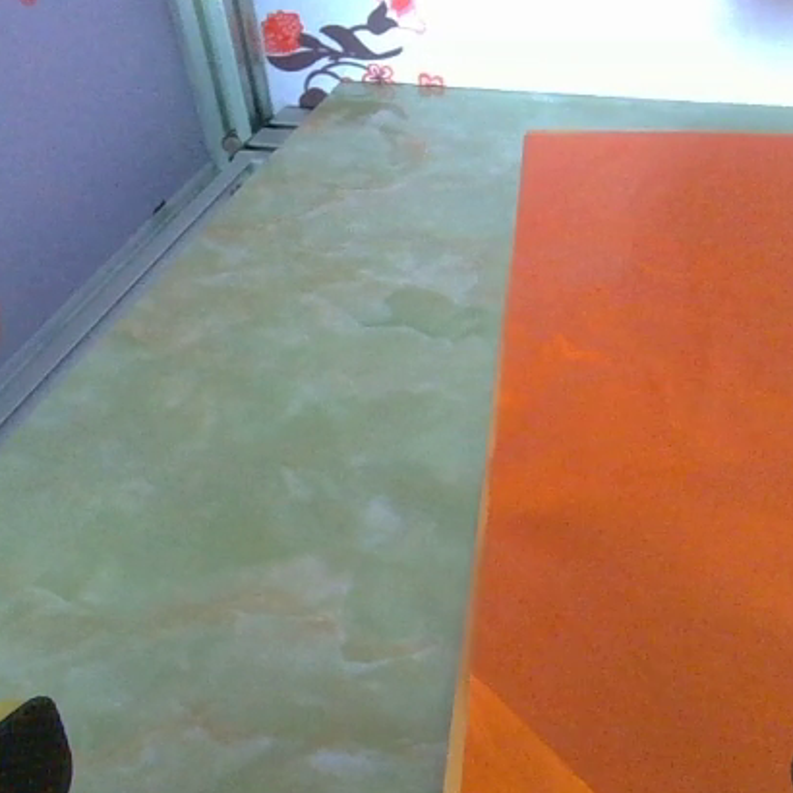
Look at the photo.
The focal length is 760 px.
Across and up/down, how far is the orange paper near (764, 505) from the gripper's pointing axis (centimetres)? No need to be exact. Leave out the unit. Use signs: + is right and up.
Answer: (9, -4)
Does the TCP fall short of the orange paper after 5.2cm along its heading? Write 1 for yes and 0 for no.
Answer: 1
